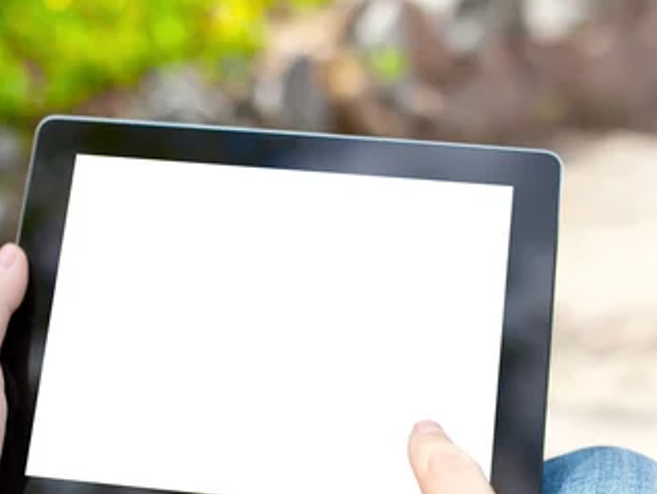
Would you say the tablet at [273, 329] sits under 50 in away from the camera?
yes

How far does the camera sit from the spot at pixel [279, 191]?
27.3 in

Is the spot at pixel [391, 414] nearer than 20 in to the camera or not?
no

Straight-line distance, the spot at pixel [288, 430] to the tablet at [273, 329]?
1.8 in

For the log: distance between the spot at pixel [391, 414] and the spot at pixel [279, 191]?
4.4 in

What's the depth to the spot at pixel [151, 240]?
27.5 in

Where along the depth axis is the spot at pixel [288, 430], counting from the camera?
26.6 in

